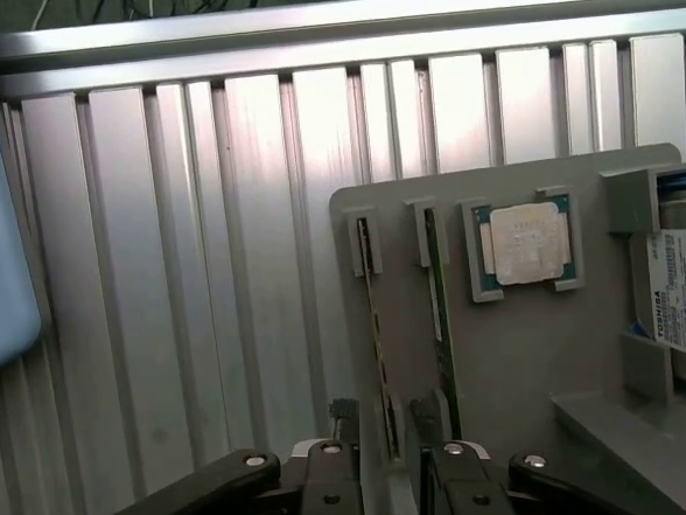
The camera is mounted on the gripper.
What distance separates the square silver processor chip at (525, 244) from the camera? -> 24.9 cm.
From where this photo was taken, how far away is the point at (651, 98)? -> 26.5 cm.
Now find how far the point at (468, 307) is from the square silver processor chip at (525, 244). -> 4.7 cm.
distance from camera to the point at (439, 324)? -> 25.2 cm.
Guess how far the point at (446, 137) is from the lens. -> 26.8 cm.
